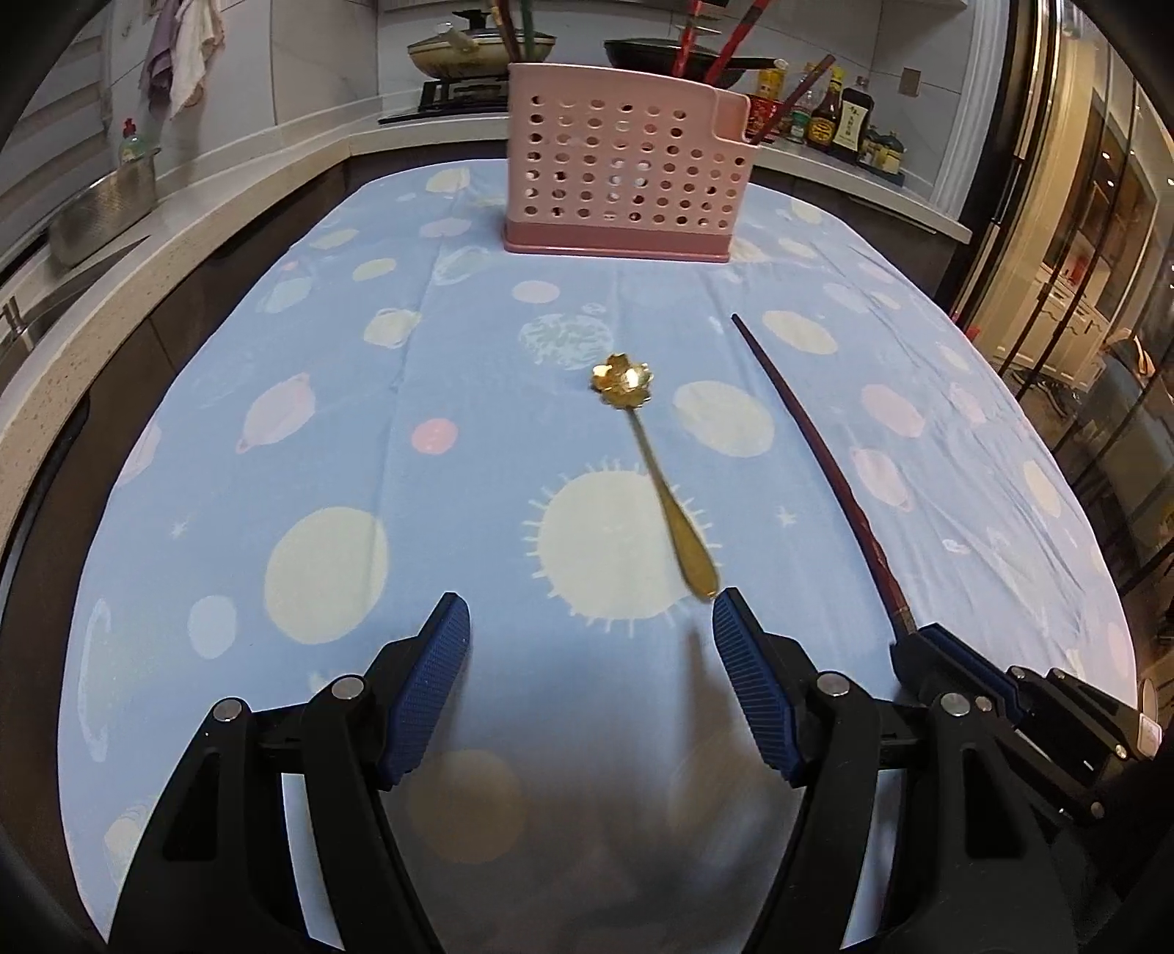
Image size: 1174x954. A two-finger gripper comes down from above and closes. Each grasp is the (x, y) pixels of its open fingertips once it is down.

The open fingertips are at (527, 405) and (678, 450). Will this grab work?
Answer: No

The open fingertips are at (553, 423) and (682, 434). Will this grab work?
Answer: No

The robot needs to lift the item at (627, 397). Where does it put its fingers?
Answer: [[591, 357], [655, 418]]

